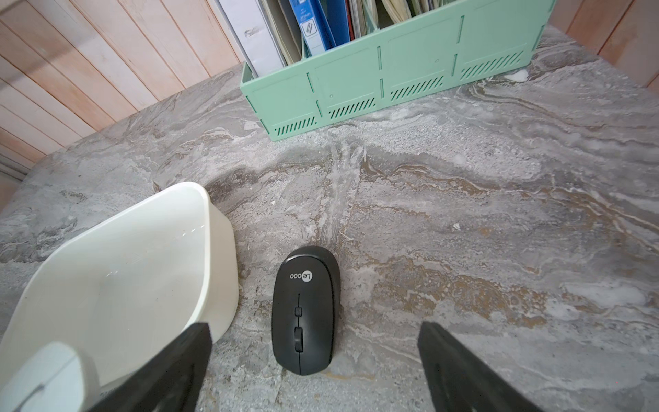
Q: how far forward must the claw go to be level with the black mouse at (303,310)
Answer in inches. Round it. Number only.
A: 3
Q: left shift needed to align gripper with the black mouse at (303,310)?
A: Yes
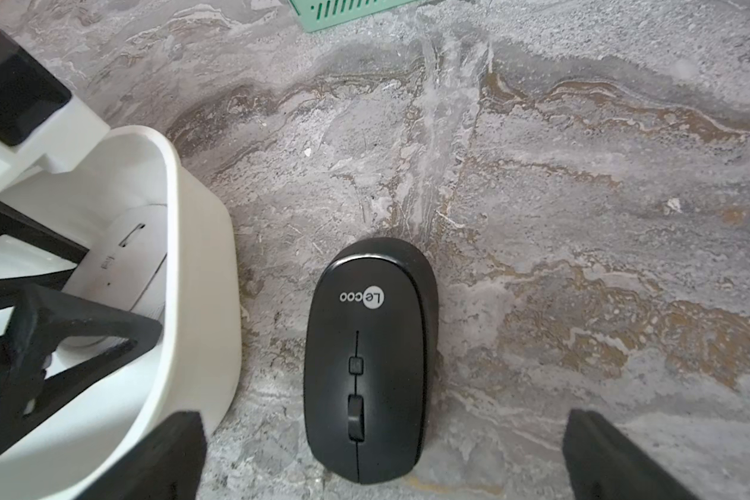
Q: how far forward must the claw go to be level with the box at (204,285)
Answer in inches. Round it. Number only.
A: 3
Q: left shift needed to align gripper with the box?
A: Yes
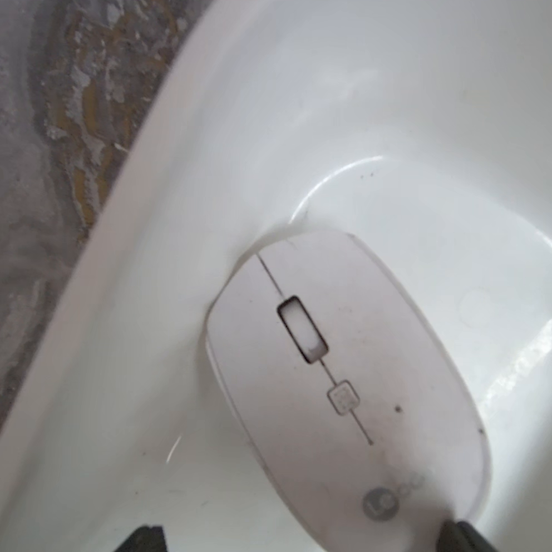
Q: left shift needed to align gripper with the white mouse at (346,399)?
A: No
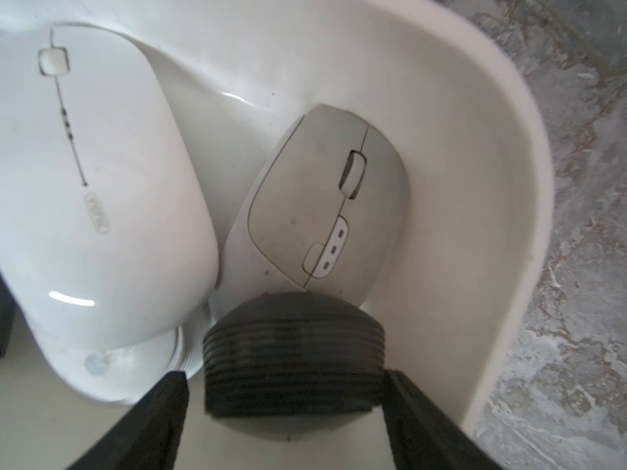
Q: left shift needed to align gripper with the pale grey mouse at (324,205)?
A: No
